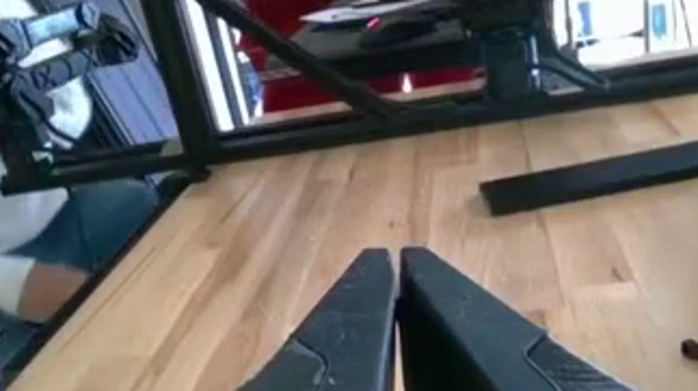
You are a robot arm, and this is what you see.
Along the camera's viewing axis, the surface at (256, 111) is 914 millimeters out.
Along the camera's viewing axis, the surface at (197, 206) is 705 millimeters out.
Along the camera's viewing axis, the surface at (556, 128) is 689 millimeters out.
